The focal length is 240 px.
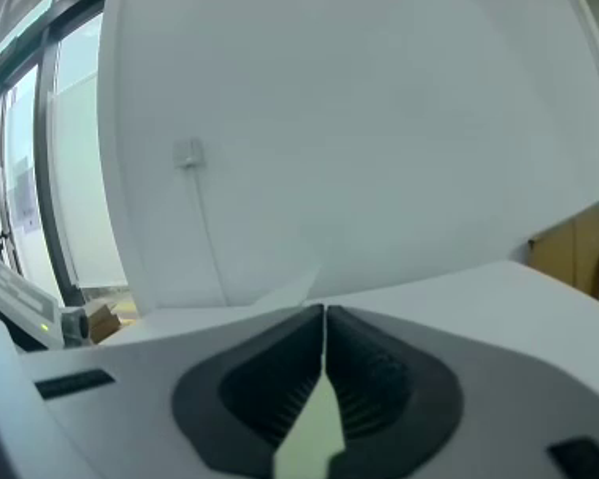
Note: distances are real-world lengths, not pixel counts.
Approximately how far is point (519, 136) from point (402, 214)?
528mm

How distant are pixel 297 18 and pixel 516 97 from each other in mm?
820

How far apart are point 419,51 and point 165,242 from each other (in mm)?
1053

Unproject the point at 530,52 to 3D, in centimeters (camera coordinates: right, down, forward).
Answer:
(88.4, -67.2, 46.5)

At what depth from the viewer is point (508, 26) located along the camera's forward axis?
1.476 feet

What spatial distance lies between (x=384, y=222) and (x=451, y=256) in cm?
25.7

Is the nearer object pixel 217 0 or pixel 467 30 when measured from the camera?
pixel 467 30

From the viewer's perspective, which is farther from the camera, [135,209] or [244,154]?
[135,209]

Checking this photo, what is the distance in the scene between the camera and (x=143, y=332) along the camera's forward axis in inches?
26.15

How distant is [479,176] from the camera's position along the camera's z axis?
610mm

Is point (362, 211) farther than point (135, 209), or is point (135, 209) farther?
point (135, 209)

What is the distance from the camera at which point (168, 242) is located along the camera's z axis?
77.5cm

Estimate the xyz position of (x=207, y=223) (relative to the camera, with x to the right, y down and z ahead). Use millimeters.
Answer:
(-290, -43, 743)

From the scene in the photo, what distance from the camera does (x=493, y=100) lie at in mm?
541

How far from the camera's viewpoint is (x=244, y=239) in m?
0.74

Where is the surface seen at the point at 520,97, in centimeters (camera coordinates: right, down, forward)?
(78.4, -46.8, 52.1)

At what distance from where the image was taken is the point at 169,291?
81.6 centimetres

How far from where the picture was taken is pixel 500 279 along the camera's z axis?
47.5 cm

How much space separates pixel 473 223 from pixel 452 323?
1.338 feet

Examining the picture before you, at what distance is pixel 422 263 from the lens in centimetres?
69.2

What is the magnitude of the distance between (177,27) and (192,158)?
499 mm
